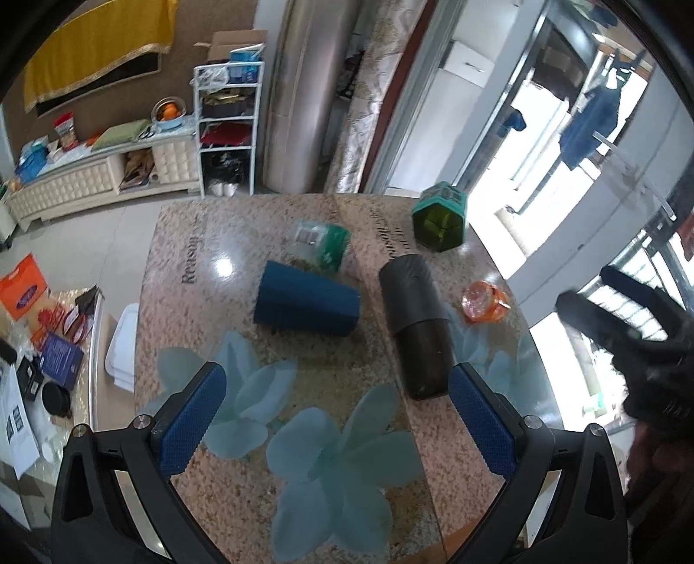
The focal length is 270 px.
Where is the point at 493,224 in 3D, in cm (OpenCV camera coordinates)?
(140.7, -59.8, 213.7)

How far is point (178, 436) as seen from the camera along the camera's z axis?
0.064 m

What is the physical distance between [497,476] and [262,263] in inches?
18.69

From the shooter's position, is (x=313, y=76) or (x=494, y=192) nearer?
(x=313, y=76)

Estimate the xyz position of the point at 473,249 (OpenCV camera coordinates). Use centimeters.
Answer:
(28.4, -8.6, 52.2)

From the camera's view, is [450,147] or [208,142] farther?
[450,147]

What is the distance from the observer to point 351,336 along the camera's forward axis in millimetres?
346

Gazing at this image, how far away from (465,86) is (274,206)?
4.690 ft

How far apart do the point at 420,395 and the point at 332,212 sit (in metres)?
0.341

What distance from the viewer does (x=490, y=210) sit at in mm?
2244

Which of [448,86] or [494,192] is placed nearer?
[448,86]

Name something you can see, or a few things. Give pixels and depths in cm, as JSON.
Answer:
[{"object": "stone table", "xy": [182, 243], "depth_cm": 35.9}, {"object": "green label", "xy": [321, 241], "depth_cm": 34.6}, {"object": "green hexagonal cup", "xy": [440, 217], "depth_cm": 42.0}, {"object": "tall black cup", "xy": [414, 328], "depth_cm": 30.0}, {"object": "dark blue cup", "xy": [306, 305], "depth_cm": 28.6}, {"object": "small orange container", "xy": [484, 302], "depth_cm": 37.1}]

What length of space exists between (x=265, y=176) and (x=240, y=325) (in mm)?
1429

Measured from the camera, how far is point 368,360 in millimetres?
332

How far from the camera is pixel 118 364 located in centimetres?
54.6

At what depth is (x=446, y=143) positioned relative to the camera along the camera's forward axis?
4.712 ft

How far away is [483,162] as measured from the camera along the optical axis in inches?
55.63

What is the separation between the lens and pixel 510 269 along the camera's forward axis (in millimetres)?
1845
